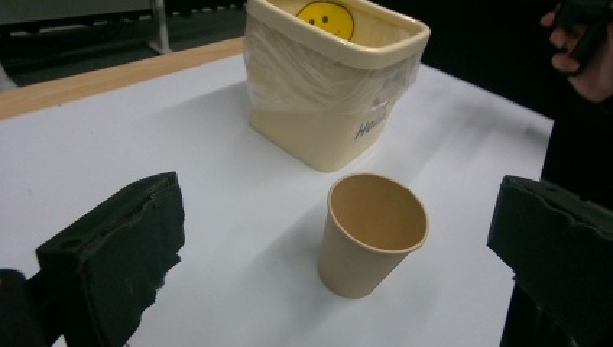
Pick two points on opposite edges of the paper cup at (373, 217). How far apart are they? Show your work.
Physical span ≈ 9.3 cm
Edge pixels: (318, 269), (405, 188)
Span in pixels = √((405 - 318)² + (269 - 188)²) = 119 px
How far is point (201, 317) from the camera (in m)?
0.22
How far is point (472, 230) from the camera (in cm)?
33.3
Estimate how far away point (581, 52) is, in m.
0.38
